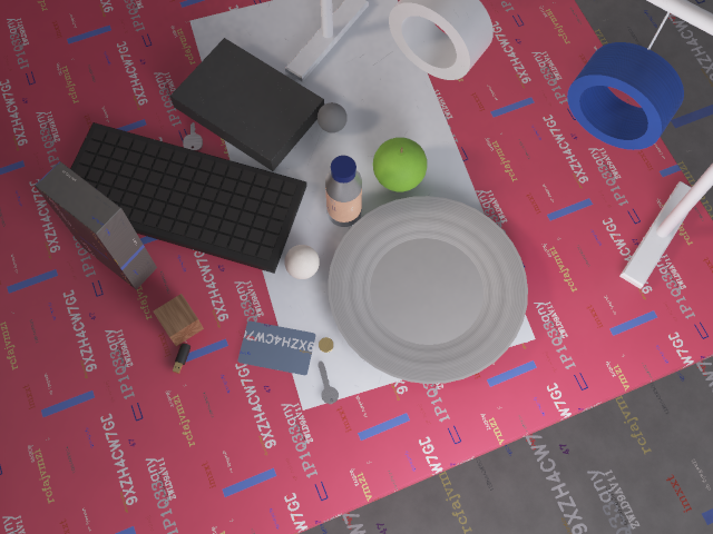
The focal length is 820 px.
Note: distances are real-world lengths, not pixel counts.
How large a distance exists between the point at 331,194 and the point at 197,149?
8.84 inches

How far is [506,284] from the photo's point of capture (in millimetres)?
1018

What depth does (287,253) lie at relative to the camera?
1.010 m

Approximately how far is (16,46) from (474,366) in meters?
0.775

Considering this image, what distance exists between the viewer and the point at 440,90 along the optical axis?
1.137 meters

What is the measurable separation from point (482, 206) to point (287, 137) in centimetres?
27.0

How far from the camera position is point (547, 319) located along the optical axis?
1016 mm

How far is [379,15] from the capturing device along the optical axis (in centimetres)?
118.2

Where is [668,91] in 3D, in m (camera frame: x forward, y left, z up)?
(0.809, -0.307, 0.173)

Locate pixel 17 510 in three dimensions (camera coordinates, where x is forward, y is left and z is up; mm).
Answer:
(929, 383, -275)

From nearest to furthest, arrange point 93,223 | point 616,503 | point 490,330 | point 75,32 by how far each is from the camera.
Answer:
point 93,223, point 490,330, point 75,32, point 616,503

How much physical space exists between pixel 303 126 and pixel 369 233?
17.4 centimetres

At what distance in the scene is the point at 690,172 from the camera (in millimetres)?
1837

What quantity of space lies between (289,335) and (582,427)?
33.44 inches

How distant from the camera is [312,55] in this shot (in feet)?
3.745

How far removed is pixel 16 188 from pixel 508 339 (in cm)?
66.2

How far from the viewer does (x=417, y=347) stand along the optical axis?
39.18 inches

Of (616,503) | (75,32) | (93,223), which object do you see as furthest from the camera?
(616,503)

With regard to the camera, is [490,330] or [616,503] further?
[616,503]

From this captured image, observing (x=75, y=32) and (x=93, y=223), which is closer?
(x=93, y=223)

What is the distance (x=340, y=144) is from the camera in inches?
43.46

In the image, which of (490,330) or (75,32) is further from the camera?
(75,32)

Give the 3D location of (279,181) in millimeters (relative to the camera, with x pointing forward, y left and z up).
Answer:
(1063, 100, 110)
